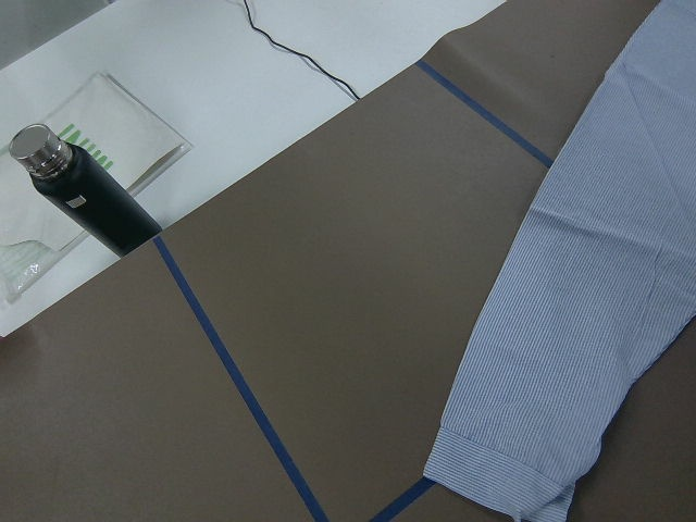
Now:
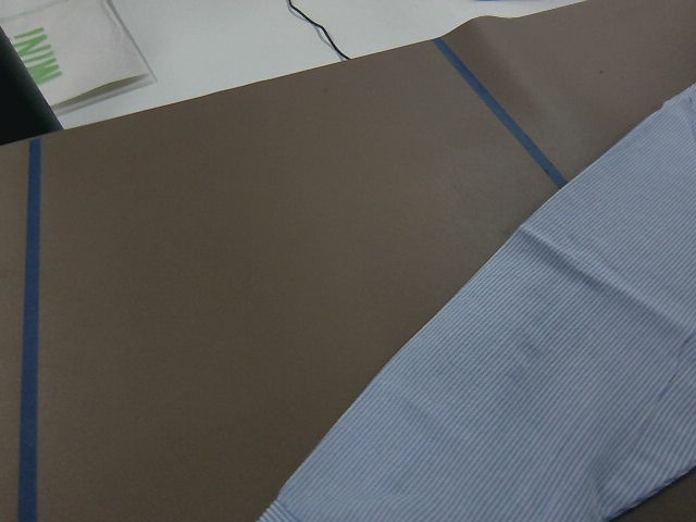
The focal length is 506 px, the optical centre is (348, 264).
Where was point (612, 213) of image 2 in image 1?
[589, 176]
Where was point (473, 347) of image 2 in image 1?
[525, 300]
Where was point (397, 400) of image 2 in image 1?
[489, 348]
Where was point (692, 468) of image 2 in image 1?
[677, 336]
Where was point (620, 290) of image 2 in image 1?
[608, 233]
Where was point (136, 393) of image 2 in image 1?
[325, 392]
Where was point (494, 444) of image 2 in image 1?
[556, 356]
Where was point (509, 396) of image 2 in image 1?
[557, 324]
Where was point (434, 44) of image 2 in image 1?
[419, 67]
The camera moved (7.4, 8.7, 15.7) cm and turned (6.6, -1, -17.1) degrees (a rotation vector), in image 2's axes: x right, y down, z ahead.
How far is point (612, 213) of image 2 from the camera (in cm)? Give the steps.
In image 1: (589, 176)
Lens distortion: small
With the camera's turn undone = (589, 176) rotated by (-6.6, 1, 17.1) degrees = (605, 310)
Shift in y = 310 - 213 = 97 px
Pixels from centre = 310 - 264 = 46 px
Depth = (focal length * move down - pixels from centre * move ahead) / shift = (506 * 8.7 - 46 * 15.7) / 97 = (4402.2 - 722.2) / 97 = 3680 / 97 = 37.9 cm
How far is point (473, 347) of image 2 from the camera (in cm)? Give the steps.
In image 1: (525, 300)
Lens distortion: small
With the camera's turn undone = (525, 300) rotated by (-6.6, 1, 17.1) degrees = (511, 412)
Shift in y = 412 - 347 = 65 px
Pixels from centre = 412 - 264 = 148 px
Depth = (focal length * move down - pixels from centre * move ahead) / shift = (506 * 8.7 - 148 * 15.7) / 65 = (4402.2 - 2323.6) / 65 = 2078.6 / 65 = 32.0 cm
